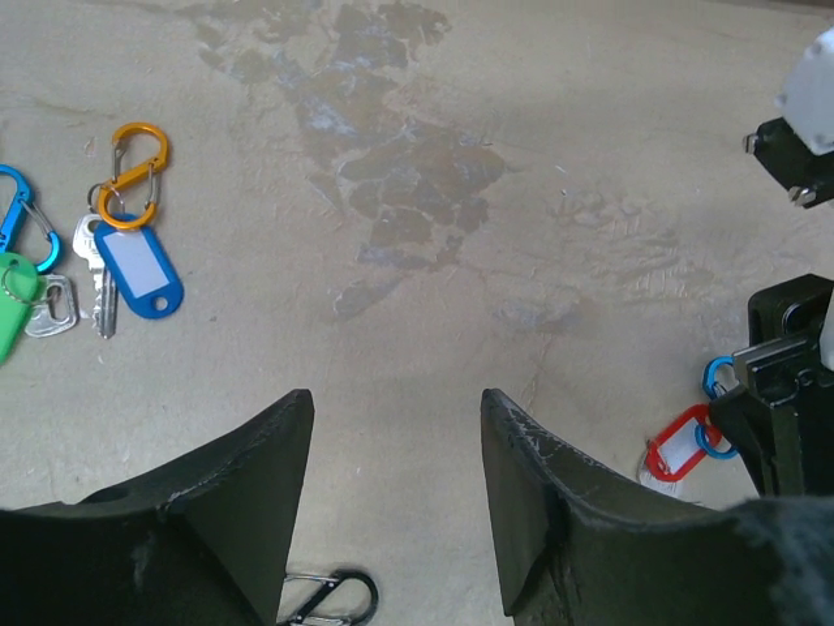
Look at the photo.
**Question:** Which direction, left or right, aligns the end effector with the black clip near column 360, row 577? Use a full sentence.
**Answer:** To reach the black clip near column 360, row 577, the hand has to go left.

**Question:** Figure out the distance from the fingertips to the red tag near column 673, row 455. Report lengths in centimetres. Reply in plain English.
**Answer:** Straight-line range from the fingertips to the red tag near column 673, row 455: 16.8 centimetres.

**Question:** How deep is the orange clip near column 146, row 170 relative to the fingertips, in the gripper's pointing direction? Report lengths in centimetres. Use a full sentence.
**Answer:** The approach depth from the fingertips to the orange clip near column 146, row 170 is about 11.4 centimetres.

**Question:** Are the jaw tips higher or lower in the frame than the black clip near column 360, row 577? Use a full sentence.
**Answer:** In the frame, the jaw tips appear higher than the black clip near column 360, row 577.

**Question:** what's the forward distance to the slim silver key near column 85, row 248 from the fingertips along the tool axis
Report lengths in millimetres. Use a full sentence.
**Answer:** Projected onto the approach axis, the distance from the fingertips to the slim silver key near column 85, row 248 comes to 83 millimetres.

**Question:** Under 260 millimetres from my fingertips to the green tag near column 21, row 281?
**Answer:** Yes

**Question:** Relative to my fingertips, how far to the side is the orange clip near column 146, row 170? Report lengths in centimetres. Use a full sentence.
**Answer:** The left/right gap between the gripper fingers and the orange clip near column 146, row 170 measures 11.2 centimetres left.

